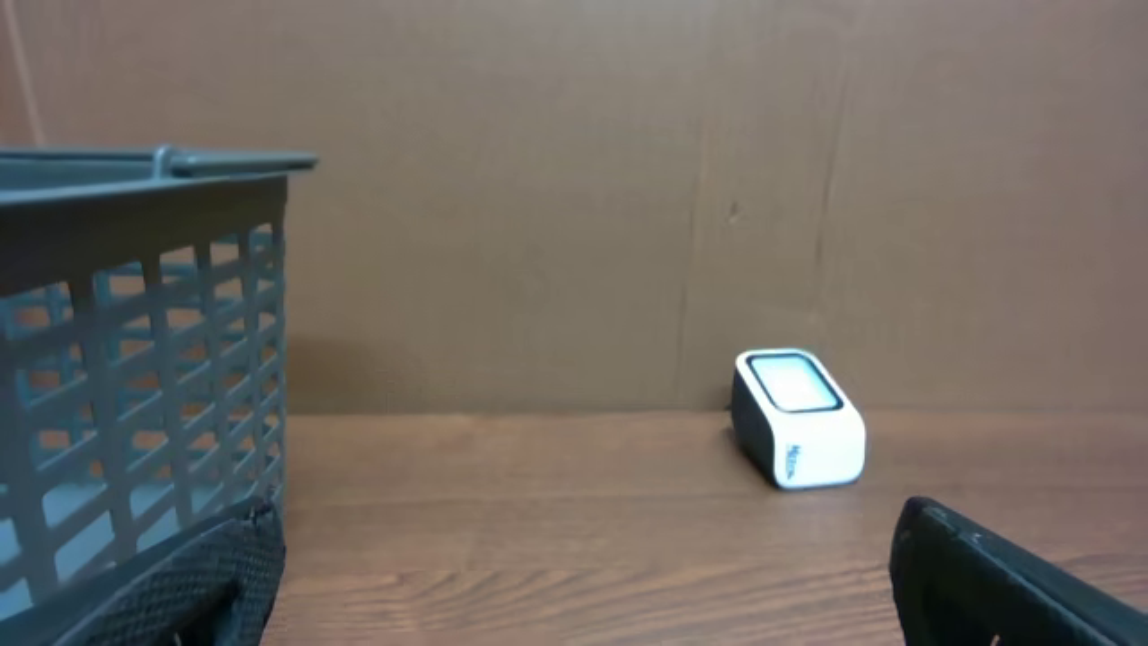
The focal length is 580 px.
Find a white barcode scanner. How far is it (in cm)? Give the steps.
Position in the image: (799, 427)
Opposite edges: (734, 423), (857, 412)
Apparent size = sqrt((857 - 734)^2 + (423 - 412)^2) = 123 px
Actual size ≈ 11.2 cm
Distance = focal length * actual size / apparent size = 580 * 11.2 / 123 = 52.8 cm
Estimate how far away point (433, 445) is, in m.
0.577
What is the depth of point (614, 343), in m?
0.642
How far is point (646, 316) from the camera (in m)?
0.635
